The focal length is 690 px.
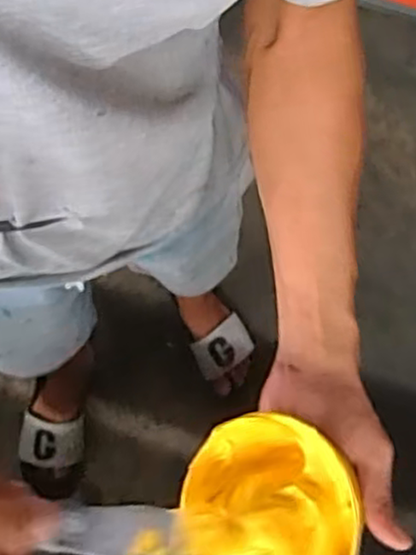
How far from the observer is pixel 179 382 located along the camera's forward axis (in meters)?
1.36

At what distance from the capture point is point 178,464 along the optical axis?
52.41 inches

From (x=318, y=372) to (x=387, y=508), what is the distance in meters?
0.10

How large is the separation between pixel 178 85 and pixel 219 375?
925 millimetres

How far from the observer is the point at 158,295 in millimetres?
1379

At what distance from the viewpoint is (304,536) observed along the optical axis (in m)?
0.44

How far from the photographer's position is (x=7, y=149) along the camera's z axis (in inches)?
14.68

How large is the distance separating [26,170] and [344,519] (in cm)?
28.0

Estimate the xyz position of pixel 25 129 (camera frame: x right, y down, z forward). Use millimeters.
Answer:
(-91, -75, 352)

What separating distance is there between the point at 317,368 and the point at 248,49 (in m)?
0.23

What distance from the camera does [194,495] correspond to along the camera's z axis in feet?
1.56

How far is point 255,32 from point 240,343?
915 millimetres

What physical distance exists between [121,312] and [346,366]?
936mm

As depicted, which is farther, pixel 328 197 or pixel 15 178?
pixel 328 197

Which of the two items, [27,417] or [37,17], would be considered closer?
[37,17]

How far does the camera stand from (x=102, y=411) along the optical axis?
136.9cm

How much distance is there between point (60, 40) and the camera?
0.33m

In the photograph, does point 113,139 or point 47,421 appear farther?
point 47,421

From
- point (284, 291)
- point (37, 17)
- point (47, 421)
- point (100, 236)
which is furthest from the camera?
point (47, 421)

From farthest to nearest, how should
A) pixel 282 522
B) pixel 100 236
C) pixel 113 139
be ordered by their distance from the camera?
pixel 100 236 > pixel 282 522 > pixel 113 139

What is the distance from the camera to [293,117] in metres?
0.45

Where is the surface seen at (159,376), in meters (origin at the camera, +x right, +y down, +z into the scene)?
(-0.085, 0.178, 1.367)

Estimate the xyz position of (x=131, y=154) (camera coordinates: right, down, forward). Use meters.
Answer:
(-0.046, -0.075, 0.419)
